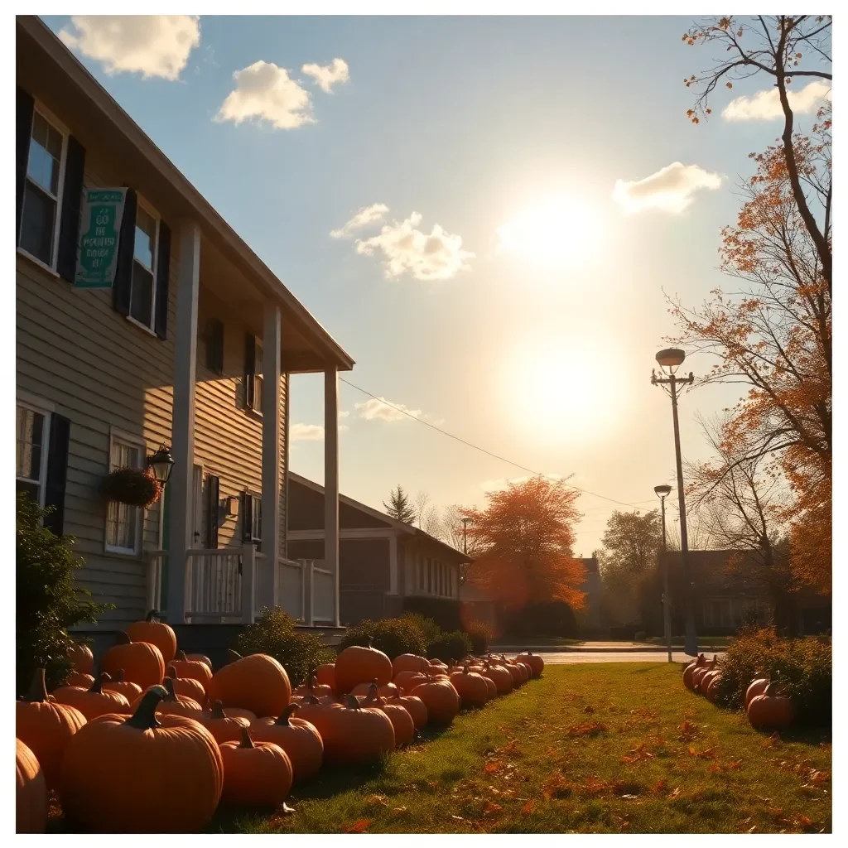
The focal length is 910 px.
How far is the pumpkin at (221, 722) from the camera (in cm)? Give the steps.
Edge pixels: (202, 712), (240, 737)
Physical span ≈ 28.3 cm
Span in the image = √((240 - 202)² + (737 - 712)²) = 45 px
Depth = focal length · physical span / span in the image = 910 · 28.3 / 45 = 572.3 cm
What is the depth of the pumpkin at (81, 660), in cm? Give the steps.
Edge pixels: (81, 642), (81, 673)
Physical span ≈ 25.1 cm
Span in the image = 673 - 642 = 31 px
Depth = focal length · physical span / span in the image = 910 · 25.1 / 31 = 736.8 cm
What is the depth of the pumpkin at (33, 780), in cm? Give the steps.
Edge pixels: (18, 738), (18, 833)
Physical span ≈ 38.6 cm
Span in the image = 833 - 738 = 95 px
Depth = focal length · physical span / span in the image = 910 · 38.6 / 95 = 369.7 cm
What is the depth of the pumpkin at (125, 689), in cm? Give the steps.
Edge pixels: (108, 676), (139, 697)
Physical span ≈ 25.4 cm
Span in the image = √((139 - 108)² + (697 - 676)²) = 37 px
Depth = focal length · physical span / span in the image = 910 · 25.4 / 37 = 624.7 cm
